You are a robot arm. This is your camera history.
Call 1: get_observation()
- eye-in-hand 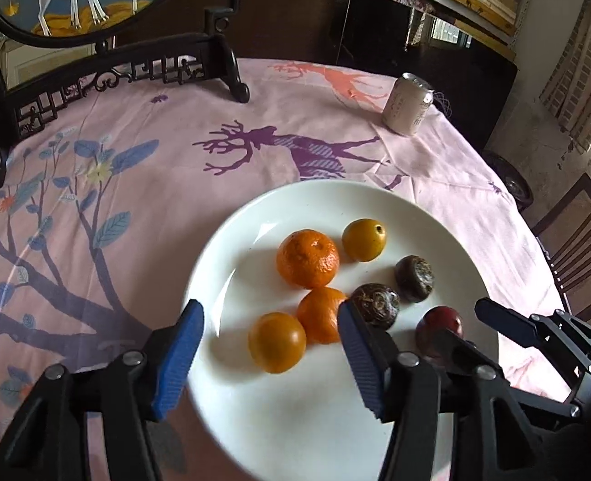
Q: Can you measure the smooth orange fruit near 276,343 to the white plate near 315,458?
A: 85 millimetres
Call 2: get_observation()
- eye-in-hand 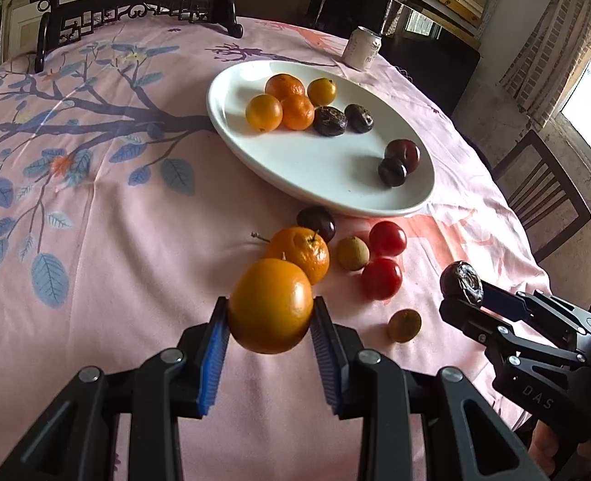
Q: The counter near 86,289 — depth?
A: 135 millimetres
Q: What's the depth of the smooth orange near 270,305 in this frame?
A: 101 millimetres
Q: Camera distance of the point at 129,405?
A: 61 millimetres
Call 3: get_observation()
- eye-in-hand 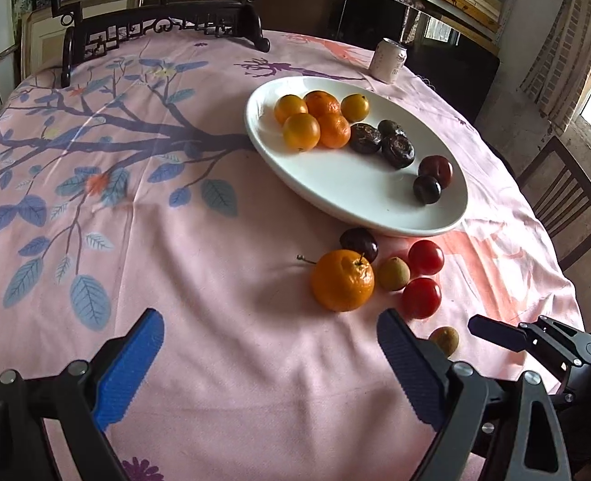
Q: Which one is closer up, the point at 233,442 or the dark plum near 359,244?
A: the point at 233,442
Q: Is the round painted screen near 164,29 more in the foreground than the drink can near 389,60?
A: yes
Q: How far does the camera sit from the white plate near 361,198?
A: 248 millimetres
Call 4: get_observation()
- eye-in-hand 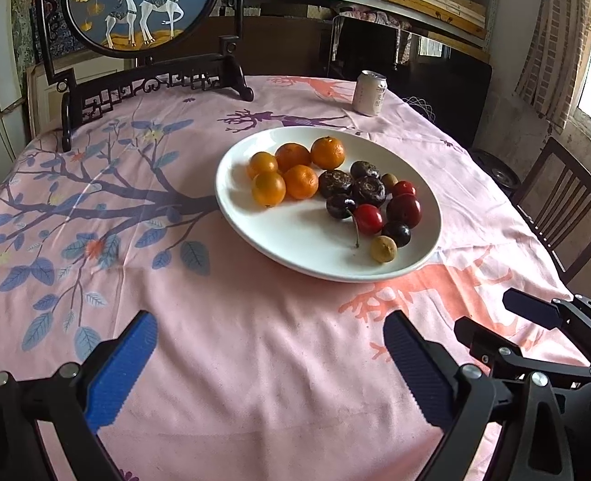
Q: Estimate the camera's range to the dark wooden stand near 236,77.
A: 509 millimetres
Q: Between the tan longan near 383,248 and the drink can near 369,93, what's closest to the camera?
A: the tan longan
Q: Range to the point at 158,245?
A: 246 millimetres
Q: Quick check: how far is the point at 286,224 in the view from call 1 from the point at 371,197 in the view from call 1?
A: 86 millimetres
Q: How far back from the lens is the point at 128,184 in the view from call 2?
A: 183 millimetres
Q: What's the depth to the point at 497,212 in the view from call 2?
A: 354 millimetres
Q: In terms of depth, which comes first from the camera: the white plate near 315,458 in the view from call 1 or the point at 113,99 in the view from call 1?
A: the white plate near 315,458 in the view from call 1
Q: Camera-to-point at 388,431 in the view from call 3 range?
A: 142 millimetres
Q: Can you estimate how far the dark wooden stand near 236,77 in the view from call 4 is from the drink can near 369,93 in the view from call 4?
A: 278 millimetres
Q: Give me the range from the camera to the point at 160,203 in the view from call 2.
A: 186 millimetres
